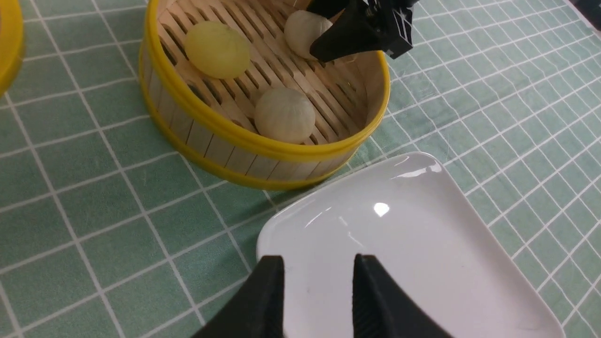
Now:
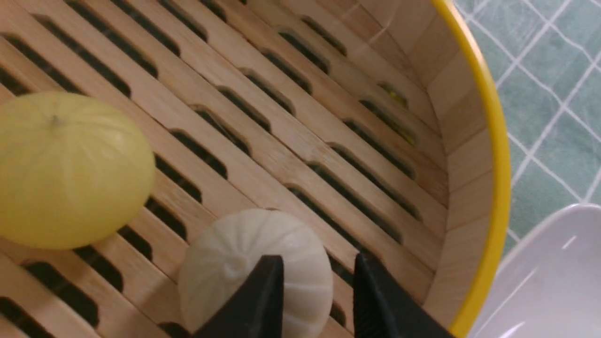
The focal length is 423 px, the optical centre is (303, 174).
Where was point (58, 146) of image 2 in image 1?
[237, 29]
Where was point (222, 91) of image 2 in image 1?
[288, 50]
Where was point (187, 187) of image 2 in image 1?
[265, 77]
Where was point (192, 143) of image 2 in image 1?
[271, 64]
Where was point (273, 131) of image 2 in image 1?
[306, 71]
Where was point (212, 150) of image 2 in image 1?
[279, 67]
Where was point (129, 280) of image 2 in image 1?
[237, 96]
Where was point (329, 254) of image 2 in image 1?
[319, 122]
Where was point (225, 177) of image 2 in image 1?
[281, 80]
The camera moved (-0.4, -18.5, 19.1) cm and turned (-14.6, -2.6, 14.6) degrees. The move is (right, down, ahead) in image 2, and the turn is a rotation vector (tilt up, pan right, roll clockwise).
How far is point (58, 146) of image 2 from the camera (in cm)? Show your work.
In image 1: (237, 29)
Lens distortion: small
With the camera's turn undone = (237, 29) rotated by (14.6, 2.6, -14.6) degrees = (196, -80)
Disparity in y = -80 - 146 = -226 px
Pixels from centre = -80 - 174 = -254 px
Depth = (focal length * move down - pixels from centre * move ahead) / disparity = (423 * (-18.5) - (-254) * 19.1) / (-226) = (-7825.5 - (-4851.4)) / (-226) = -2974.1 / (-226) = 13.2 cm
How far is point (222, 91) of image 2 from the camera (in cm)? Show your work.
In image 1: (288, 50)
Lens distortion: small
With the camera's turn undone = (288, 50) rotated by (14.6, 2.6, -14.6) degrees = (257, -71)
Disparity in y = -71 - 91 = -162 px
Pixels from centre = -71 - 174 = -245 px
Depth = (focal length * move down - pixels from centre * move ahead) / disparity = (423 * (-18.5) - (-245) * 19.1) / (-162) = (-7825.5 - (-4679.5)) / (-162) = -3146 / (-162) = 19.4 cm
